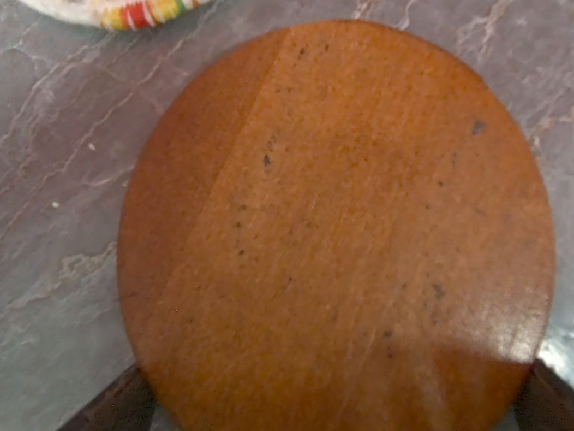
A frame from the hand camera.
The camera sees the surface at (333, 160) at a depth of 9 centimeters.
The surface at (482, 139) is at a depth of 8 centimeters.
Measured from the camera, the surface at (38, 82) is 12 centimeters away.
